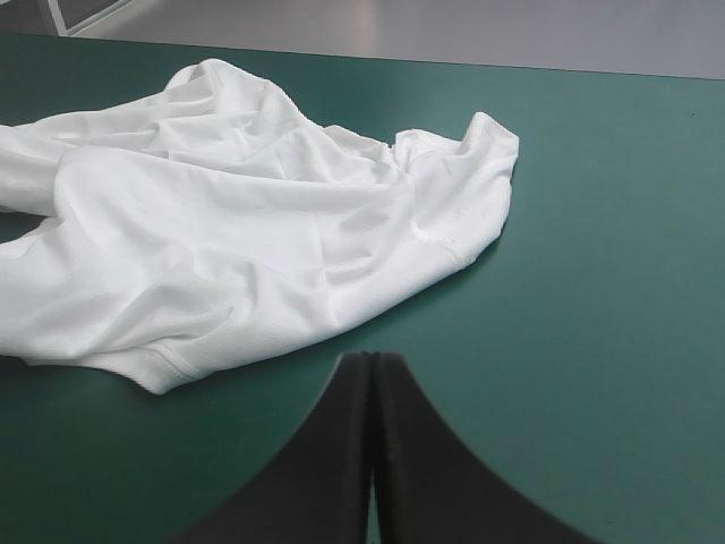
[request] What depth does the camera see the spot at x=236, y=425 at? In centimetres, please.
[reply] Approximately 30.9 centimetres
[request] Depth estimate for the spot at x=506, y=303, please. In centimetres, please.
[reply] Approximately 38.0 centimetres
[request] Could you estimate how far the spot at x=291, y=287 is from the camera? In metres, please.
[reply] Approximately 0.378 metres
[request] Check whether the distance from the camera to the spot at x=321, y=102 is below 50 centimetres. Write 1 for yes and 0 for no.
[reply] 0
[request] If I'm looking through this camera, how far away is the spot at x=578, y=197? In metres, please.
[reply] Approximately 0.477 metres
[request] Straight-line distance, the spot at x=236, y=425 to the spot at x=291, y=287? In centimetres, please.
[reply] Approximately 10.1 centimetres
